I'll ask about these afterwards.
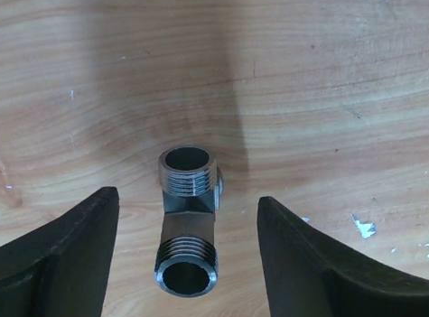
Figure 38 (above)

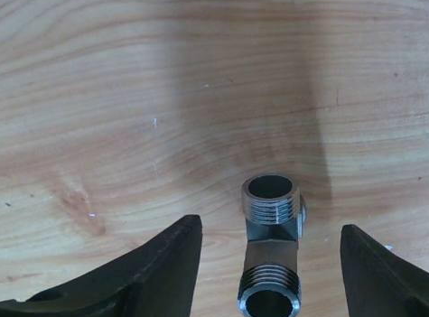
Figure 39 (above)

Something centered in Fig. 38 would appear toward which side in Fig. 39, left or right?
right
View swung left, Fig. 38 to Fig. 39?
yes
